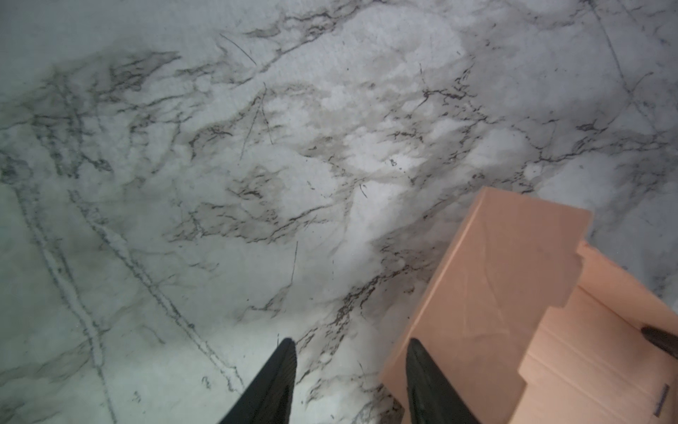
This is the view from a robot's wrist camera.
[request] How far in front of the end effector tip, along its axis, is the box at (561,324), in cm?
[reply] 3.7 centimetres.
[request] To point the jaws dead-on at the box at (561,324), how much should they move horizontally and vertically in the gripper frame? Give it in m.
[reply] 0.129 metres right and 0.031 metres down.
